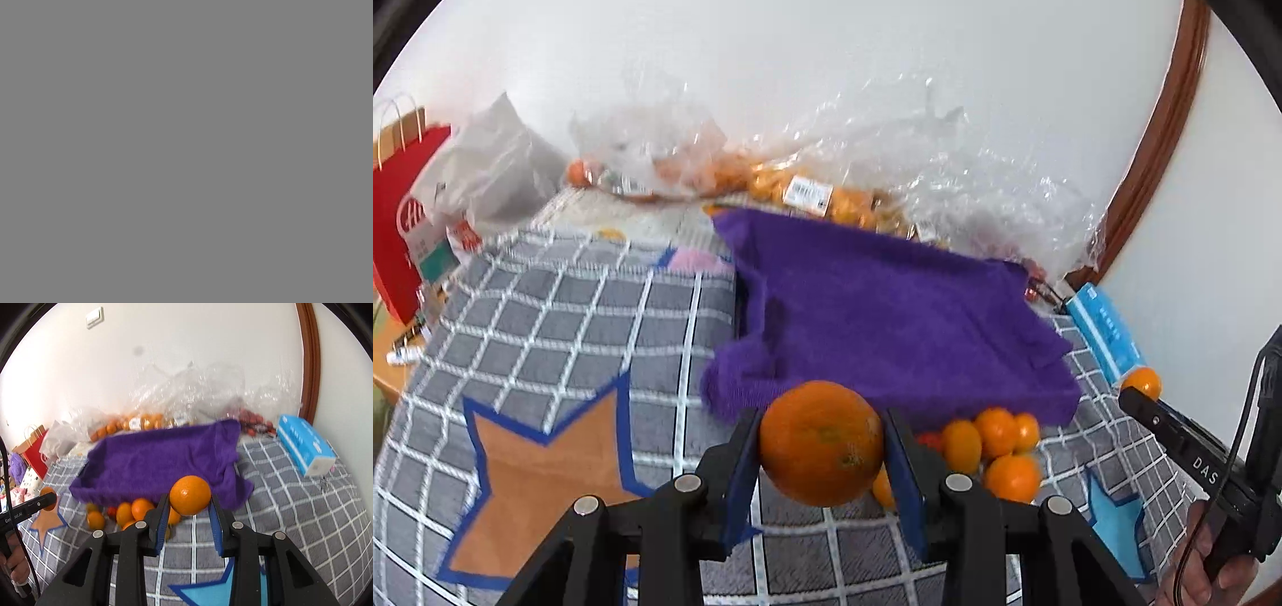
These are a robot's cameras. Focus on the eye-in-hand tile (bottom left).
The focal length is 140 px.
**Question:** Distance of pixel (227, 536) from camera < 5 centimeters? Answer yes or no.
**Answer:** no

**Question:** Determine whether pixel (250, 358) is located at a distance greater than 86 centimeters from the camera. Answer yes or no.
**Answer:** no

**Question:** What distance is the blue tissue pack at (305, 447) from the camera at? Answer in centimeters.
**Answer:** The camera is 20.8 centimeters from the blue tissue pack at (305, 447).

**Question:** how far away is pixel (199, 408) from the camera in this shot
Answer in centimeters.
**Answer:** That's 36.3 centimeters.

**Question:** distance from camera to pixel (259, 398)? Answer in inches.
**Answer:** I'd say 15.2 inches.

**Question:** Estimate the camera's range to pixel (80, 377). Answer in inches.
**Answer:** Estimated at 16.1 inches.

